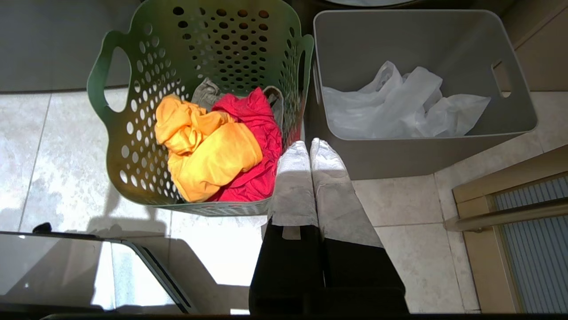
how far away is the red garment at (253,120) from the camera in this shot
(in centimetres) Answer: 60.8 centimetres or so.
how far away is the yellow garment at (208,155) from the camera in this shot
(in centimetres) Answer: 54.0 centimetres or so.
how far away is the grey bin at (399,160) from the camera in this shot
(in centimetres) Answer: 57.1 centimetres or so.
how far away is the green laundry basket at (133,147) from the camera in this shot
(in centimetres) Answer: 45.3 centimetres or so.
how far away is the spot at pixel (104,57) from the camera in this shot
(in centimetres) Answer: 39.1 centimetres or so.
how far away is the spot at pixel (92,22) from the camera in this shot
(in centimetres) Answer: 55.3 centimetres or so.
